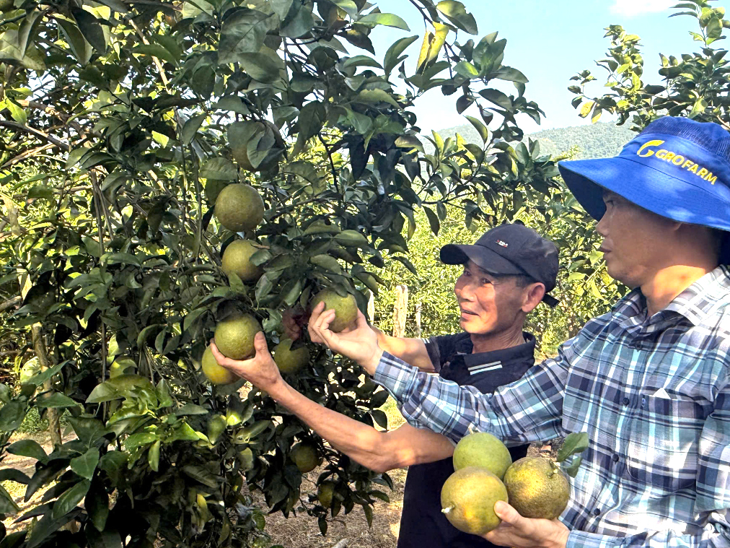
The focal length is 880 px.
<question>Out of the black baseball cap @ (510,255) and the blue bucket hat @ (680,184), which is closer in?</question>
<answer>blue bucket hat</answer>
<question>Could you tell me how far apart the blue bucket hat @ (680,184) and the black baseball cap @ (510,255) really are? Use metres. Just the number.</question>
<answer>0.49</answer>
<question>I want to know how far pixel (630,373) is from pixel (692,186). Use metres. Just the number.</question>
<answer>0.28</answer>
